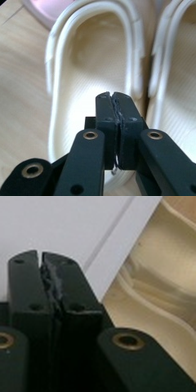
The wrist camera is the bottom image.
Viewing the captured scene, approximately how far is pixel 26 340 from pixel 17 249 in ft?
0.213

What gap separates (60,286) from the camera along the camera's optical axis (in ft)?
0.300

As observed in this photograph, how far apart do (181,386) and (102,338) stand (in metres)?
0.018

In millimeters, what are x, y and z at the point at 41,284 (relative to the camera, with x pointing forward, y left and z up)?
(90, 14, 2)

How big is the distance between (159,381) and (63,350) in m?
0.025

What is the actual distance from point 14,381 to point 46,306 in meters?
0.023

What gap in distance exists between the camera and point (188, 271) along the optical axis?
38.9 centimetres

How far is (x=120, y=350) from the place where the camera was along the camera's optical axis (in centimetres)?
7.3

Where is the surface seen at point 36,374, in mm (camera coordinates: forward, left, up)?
(82, 14, -18)

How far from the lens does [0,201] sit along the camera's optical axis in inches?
5.23

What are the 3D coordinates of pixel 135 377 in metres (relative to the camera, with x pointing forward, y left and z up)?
(0.066, -0.006, -0.014)

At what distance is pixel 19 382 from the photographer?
0.198 ft

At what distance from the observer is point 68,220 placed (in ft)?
0.480

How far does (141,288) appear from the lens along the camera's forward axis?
1.197 ft

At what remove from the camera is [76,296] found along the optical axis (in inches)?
3.43

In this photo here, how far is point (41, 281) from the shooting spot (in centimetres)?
9.3
